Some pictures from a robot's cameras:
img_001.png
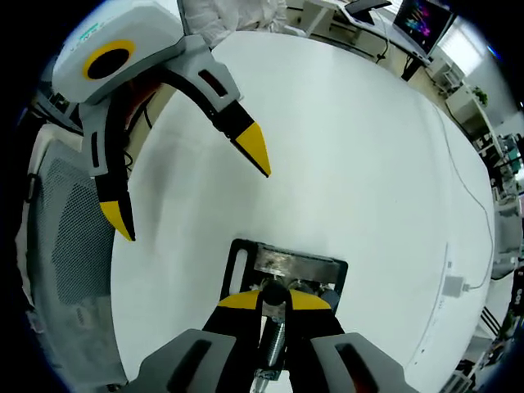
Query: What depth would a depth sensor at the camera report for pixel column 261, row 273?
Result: 14.5 centimeters
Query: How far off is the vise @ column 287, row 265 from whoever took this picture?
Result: 14.2 centimeters
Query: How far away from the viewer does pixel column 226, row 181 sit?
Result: 19.7 centimeters
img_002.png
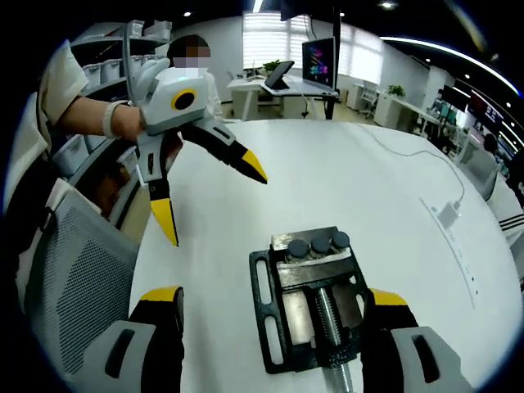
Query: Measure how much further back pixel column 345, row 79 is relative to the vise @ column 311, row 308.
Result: 306.0 centimeters
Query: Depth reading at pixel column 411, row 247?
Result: 21.4 centimeters
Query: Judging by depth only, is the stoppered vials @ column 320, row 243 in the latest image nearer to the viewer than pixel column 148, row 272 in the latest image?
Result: yes
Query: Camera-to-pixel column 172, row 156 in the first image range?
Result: 19.9 centimeters
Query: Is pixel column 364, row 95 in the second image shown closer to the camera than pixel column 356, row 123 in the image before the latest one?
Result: no
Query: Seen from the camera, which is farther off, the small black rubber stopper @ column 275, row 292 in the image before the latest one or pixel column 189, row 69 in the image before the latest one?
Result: the small black rubber stopper @ column 275, row 292 in the image before the latest one
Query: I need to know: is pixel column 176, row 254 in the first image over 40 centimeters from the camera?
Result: no
